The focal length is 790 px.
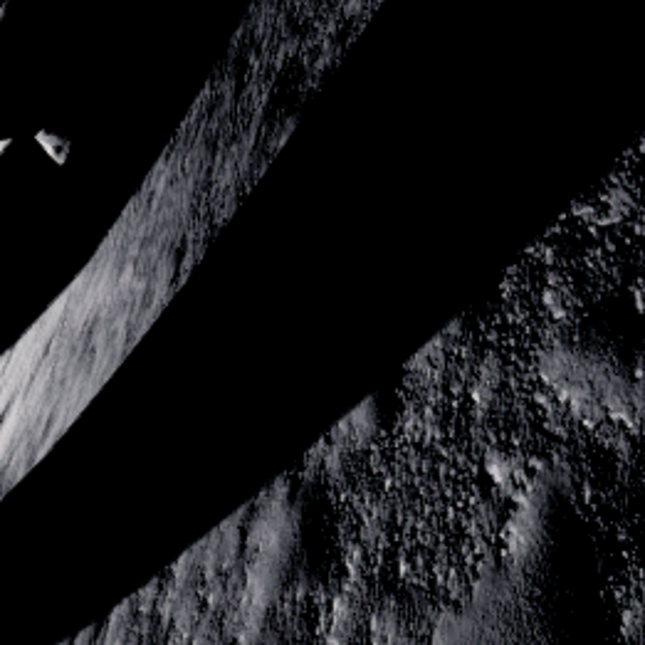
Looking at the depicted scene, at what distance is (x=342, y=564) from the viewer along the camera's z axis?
5601 millimetres

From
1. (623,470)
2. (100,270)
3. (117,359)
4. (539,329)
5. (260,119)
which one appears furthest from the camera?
(100,270)

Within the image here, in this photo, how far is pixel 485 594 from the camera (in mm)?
4358

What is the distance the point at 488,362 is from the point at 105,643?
564 centimetres

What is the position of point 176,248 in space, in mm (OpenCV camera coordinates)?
(-2519, -1302, 13199)

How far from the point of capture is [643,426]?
3.96m

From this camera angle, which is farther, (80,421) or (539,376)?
(80,421)

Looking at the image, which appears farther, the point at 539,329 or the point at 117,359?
the point at 117,359

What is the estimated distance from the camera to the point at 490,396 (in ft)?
16.4

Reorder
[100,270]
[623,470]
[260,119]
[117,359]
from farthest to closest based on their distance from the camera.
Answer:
1. [100,270]
2. [117,359]
3. [260,119]
4. [623,470]

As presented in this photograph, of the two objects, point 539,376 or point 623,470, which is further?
point 539,376

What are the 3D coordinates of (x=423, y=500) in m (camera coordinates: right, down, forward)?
(0.56, 1.02, 5.13)

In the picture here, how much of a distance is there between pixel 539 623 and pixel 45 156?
16.0 meters

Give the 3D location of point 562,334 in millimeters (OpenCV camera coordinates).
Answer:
(1282, 25, 4674)

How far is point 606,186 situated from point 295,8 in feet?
30.1

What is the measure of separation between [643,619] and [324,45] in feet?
28.5

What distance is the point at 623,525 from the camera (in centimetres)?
383

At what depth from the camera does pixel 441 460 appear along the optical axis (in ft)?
16.9

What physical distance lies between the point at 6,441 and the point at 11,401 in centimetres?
154

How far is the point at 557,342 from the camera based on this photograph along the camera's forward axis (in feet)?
15.4

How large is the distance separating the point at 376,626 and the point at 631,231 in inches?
105

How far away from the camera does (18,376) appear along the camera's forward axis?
1864cm

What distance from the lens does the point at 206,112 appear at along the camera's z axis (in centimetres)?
1512
